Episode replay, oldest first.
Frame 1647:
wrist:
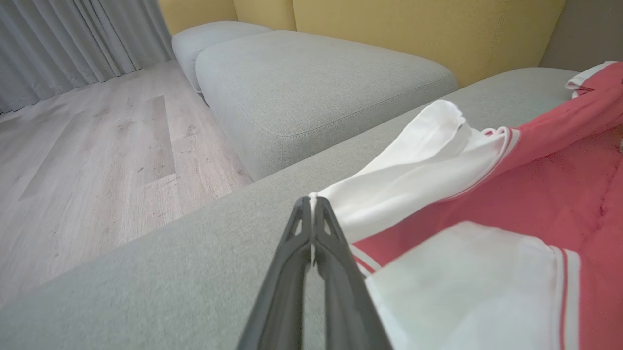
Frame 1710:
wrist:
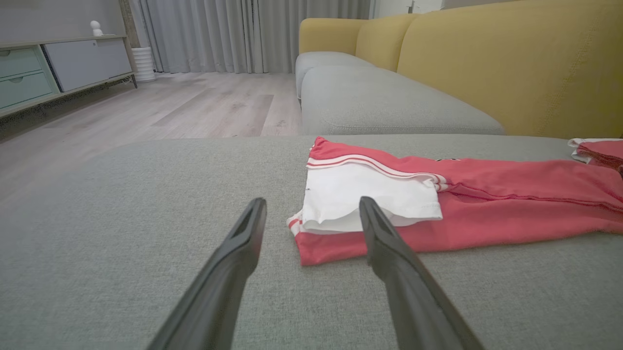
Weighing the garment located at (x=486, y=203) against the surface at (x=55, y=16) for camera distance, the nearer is the garment located at (x=486, y=203).
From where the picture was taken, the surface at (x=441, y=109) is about sixty-nine centimetres away.
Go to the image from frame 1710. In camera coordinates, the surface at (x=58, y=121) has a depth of one hundred fifty-seven centimetres.
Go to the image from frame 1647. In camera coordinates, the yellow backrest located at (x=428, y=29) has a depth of sixty-seven centimetres.
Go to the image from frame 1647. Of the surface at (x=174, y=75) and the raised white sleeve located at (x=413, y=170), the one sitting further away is the surface at (x=174, y=75).
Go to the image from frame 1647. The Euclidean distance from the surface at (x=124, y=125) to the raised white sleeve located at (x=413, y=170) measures one hundred ninety-one centimetres.
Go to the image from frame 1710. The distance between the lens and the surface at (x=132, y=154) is thirty-eight centimetres.
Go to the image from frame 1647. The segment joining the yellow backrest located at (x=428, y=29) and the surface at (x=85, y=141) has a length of one hundred eighty-nine centimetres.
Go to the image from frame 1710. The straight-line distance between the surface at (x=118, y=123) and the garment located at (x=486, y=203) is two hundred three centimetres.
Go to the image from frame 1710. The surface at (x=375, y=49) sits one hundred ninety centimetres from the camera.
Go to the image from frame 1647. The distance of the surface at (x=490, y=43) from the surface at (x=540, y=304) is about sixty-seven centimetres.
